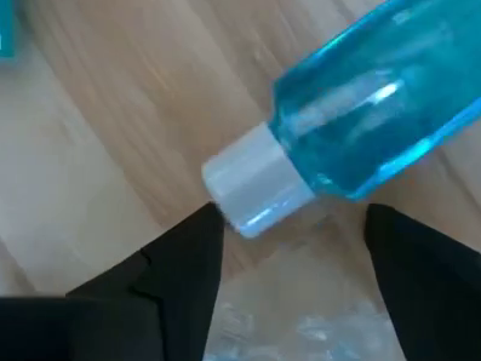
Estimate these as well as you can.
Compared with the jaws, is the white cap at pixel [258, 181] on the left or the right?
Left

Depth estimate for the white cap at pixel [258, 181], please. Give it in mm.
89 mm

